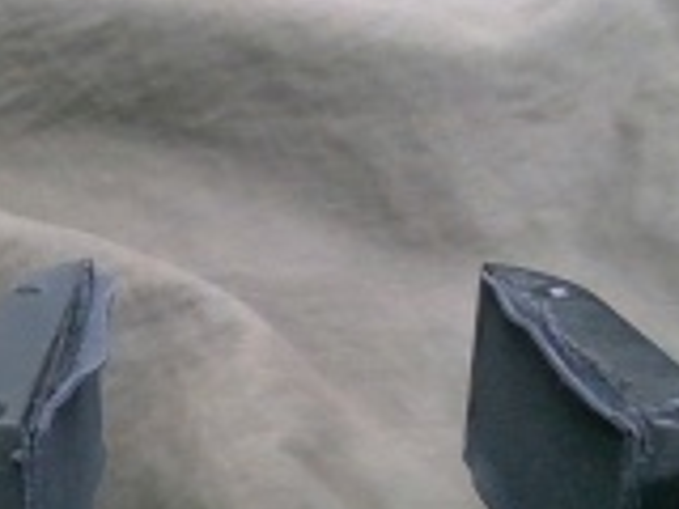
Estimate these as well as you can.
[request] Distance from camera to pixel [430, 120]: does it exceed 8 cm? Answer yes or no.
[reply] yes
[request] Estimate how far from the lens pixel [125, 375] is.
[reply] 10.0 cm
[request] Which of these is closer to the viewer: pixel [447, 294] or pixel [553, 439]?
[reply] pixel [553, 439]
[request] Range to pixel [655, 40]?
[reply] 15.6 cm
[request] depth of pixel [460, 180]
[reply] 15.0 cm
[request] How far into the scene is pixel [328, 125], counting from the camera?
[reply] 14.9 cm
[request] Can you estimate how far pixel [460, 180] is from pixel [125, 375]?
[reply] 7.0 cm
